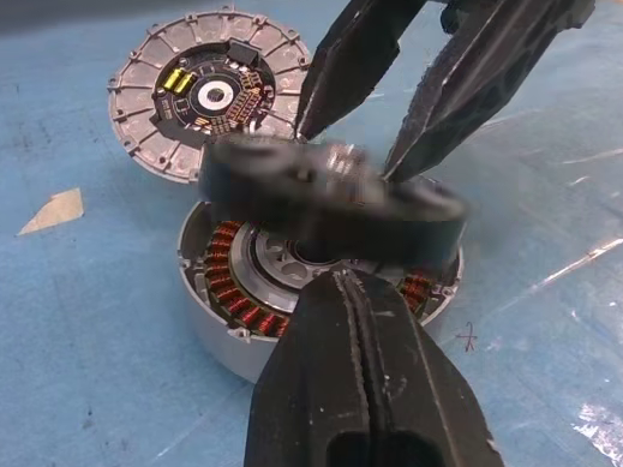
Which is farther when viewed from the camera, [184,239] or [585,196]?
[585,196]

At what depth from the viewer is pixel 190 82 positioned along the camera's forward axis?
21.3 centimetres

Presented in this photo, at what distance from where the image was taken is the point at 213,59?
0.718 feet

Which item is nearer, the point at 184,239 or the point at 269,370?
the point at 269,370

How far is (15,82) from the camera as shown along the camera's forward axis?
33.0 centimetres

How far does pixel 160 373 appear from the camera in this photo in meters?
0.158

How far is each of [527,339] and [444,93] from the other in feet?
0.336

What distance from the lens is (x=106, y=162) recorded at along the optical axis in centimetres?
25.5

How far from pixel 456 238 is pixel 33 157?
0.782 ft

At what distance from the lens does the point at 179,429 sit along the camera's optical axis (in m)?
0.144

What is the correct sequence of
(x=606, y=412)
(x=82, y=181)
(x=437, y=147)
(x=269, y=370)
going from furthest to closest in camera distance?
(x=82, y=181), (x=606, y=412), (x=437, y=147), (x=269, y=370)

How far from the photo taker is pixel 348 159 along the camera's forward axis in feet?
0.420

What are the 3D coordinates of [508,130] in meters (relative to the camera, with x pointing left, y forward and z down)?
(-0.121, 0.295, -0.063)

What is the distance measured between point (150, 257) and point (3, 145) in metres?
0.143

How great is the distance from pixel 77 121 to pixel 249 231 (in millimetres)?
190

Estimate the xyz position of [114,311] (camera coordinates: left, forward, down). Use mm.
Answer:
(75, 177, 30)

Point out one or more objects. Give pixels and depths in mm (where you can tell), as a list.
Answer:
- black spoked rotor (331,197)
- lid (203,90): 213 mm
- tan paper scrap (51,210): 222 mm

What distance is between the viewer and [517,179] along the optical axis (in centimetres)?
25.5
